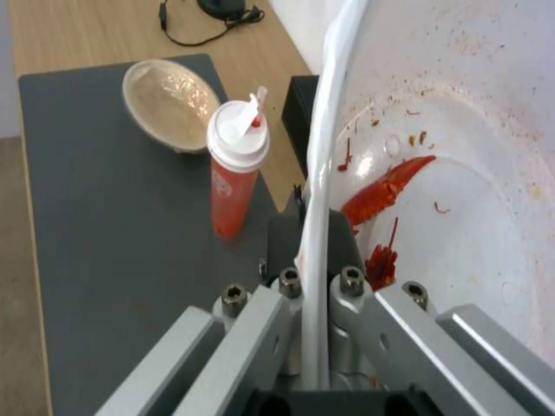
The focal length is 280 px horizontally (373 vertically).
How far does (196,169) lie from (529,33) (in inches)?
20.46

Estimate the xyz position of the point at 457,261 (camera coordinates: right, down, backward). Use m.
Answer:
(0.112, 0.026, -0.174)

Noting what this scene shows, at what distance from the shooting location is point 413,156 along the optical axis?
0.168m

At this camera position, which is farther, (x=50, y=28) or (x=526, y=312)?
(x=50, y=28)

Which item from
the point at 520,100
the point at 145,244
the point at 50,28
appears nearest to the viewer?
the point at 520,100

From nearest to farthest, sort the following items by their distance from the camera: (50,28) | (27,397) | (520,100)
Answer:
(520,100) < (50,28) < (27,397)

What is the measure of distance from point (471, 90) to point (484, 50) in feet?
0.054

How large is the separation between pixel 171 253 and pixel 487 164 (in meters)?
0.452

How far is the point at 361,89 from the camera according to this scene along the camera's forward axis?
0.515 ft

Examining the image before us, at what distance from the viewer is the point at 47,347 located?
0.386 metres

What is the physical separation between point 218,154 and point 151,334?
23.4 centimetres

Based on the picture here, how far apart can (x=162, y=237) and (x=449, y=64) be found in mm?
462

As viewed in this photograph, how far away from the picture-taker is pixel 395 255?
6.69 inches

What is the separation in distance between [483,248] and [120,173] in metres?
0.559

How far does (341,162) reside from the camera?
0.165 meters

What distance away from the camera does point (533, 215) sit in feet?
0.548

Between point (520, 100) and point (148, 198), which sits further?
point (148, 198)

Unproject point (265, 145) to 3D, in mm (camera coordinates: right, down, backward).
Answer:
(-17, -65, -396)

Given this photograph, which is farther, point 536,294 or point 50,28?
point 50,28

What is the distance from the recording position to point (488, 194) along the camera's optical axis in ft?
0.562

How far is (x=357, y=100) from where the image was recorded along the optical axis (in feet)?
0.517

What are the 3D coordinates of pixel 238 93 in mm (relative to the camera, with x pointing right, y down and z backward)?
(-100, -214, -708)

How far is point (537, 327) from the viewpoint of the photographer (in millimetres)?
171
